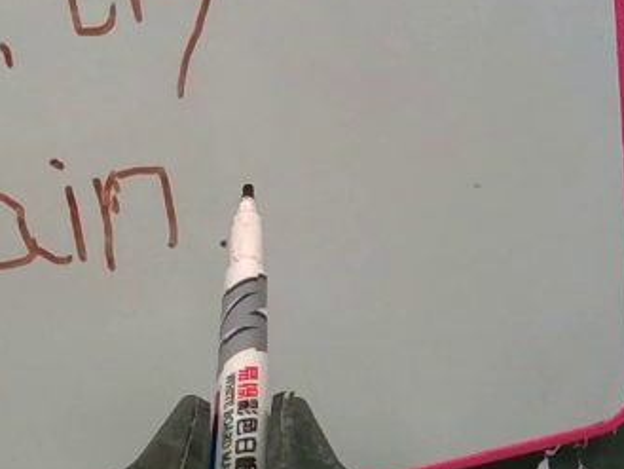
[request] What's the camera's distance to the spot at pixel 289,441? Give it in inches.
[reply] Approximately 4.5 in
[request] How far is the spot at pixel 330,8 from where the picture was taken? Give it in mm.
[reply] Approximately 305 mm
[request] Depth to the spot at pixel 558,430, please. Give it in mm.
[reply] Approximately 348 mm
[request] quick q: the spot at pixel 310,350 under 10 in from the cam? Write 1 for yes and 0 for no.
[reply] 0
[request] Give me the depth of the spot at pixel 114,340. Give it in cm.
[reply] Approximately 32.8 cm
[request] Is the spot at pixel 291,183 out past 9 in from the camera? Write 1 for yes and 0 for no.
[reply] 1
